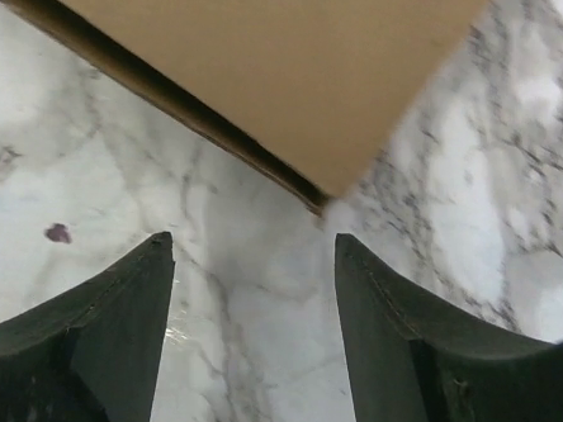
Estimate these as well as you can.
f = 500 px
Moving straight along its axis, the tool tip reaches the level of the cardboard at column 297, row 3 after 2.5 cm.
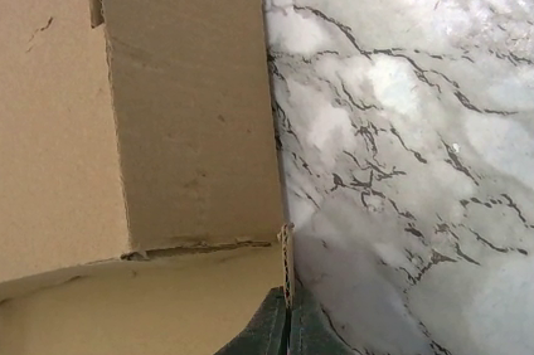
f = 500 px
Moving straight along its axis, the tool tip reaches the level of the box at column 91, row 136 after 2.5 cm.
